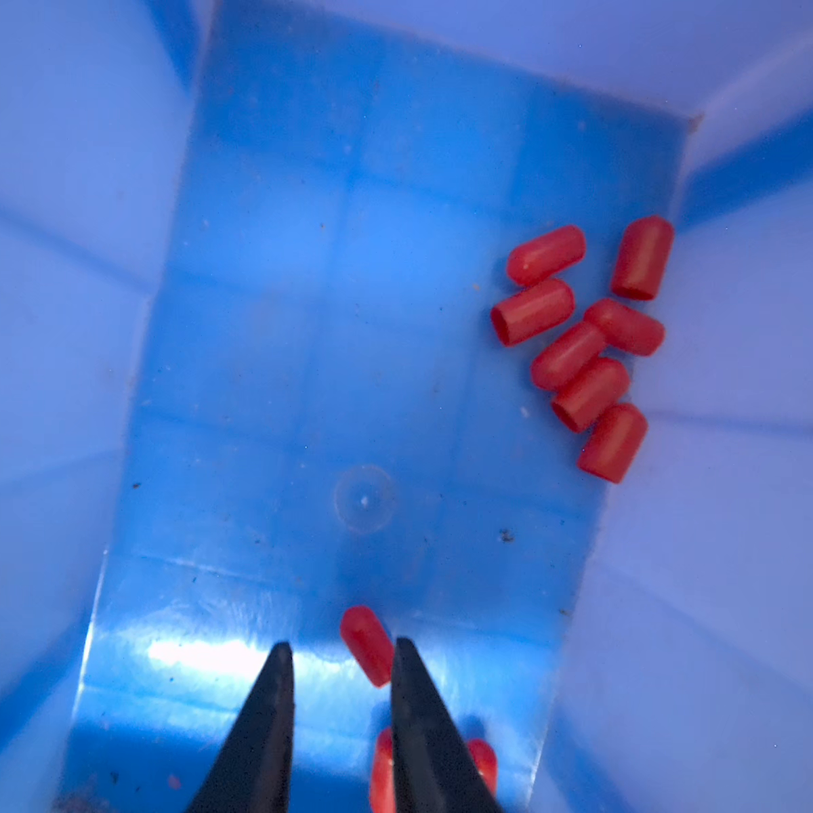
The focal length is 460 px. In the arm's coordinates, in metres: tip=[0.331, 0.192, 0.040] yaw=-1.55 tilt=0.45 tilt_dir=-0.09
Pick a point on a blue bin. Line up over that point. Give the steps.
Blue bin: pixel (132, 408)
Going straight down, the gripper lands at: (345, 607)
Offset right in the picture ≈ -0.055 m
Offset up in the picture ≈ 0.049 m
Picture right, in the arm's axes = (cos(yaw), sin(yaw)) = (cos(-1.55), sin(-1.55)) = (0.021, -1.000)
Picture up, in the arm's axes = (-sin(yaw), cos(yaw)) = (1.000, 0.021)
Move = offset right × picture right + offset up × picture up = -0.055 × (0.021, -1.000) + 0.049 × (1.000, 0.021) = (0.048, 0.056) m
Goal = tip + move = (0.331, 0.192) + (0.048, 0.056) = (0.379, 0.248) m
Distance to move = √(0.048² + 0.056²) = 0.074 m
Lined up before the move (within 0.02 m)? 0.074 ≥ 0.02, so no
